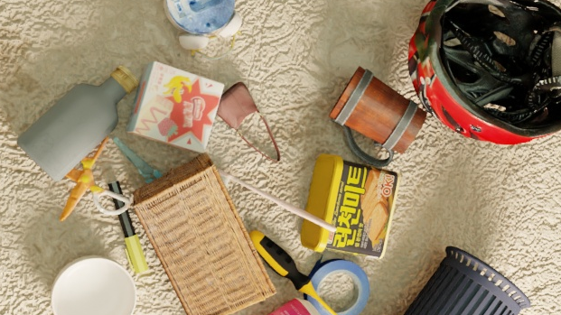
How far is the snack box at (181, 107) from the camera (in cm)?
104.9
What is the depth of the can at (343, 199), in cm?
113.7
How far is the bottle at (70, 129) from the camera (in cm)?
102.9
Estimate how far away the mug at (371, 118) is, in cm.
112.9
